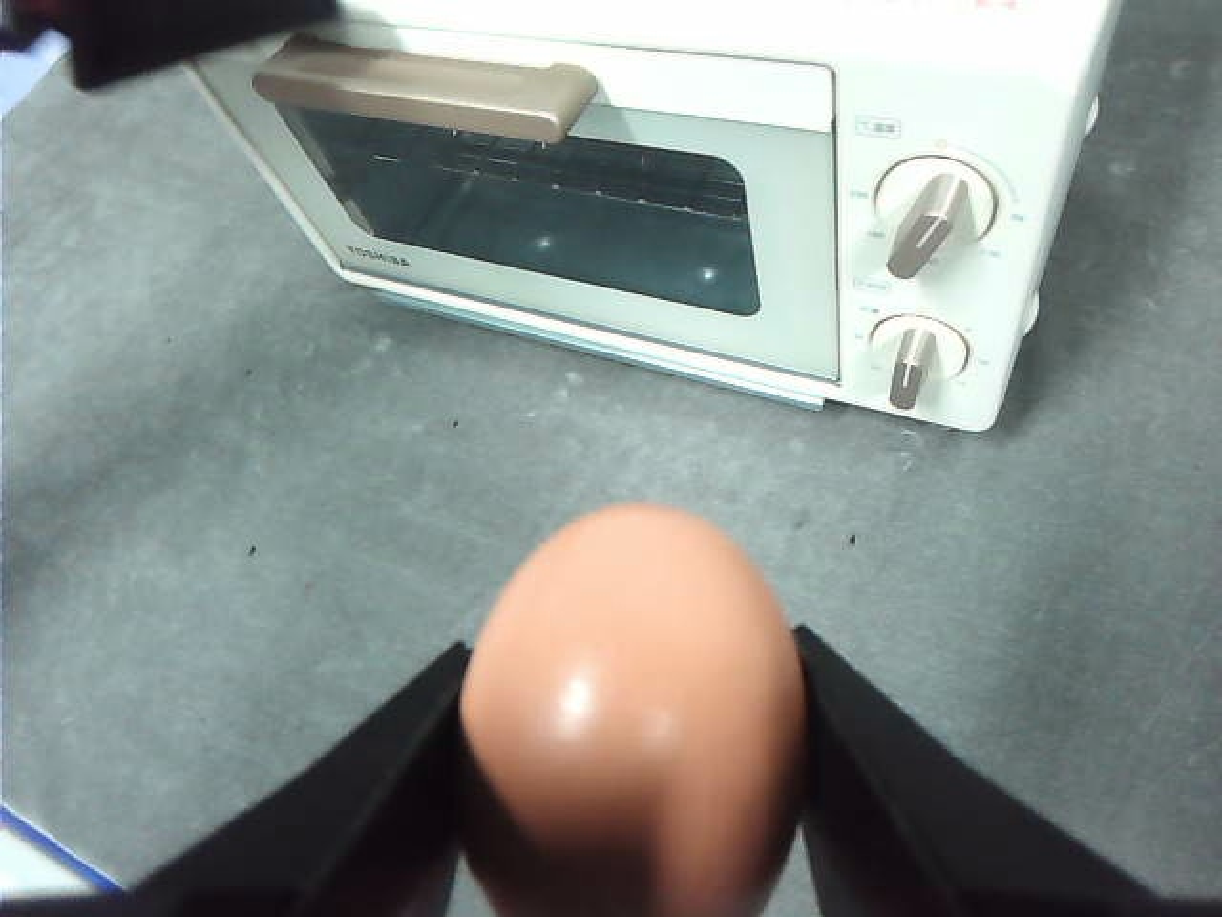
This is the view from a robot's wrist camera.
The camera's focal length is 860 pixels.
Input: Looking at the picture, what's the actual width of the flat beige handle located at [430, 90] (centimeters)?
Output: It measures about 2.5 cm.
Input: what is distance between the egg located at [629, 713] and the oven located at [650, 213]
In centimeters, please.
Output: Around 42.4 cm.
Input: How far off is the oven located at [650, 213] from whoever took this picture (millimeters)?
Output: About 479 mm from the camera.
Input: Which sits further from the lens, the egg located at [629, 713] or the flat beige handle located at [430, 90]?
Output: The flat beige handle.
